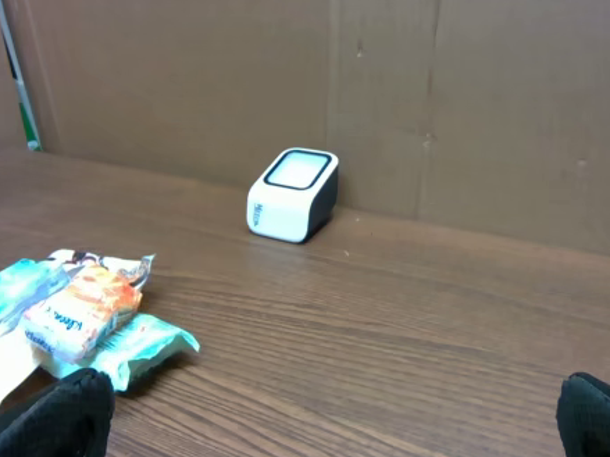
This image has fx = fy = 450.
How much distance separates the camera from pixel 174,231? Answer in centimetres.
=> 61.1 centimetres
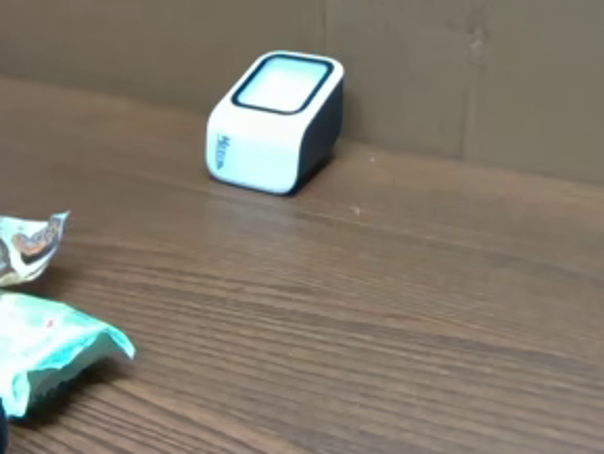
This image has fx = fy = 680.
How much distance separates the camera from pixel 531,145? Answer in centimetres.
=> 60.0 centimetres
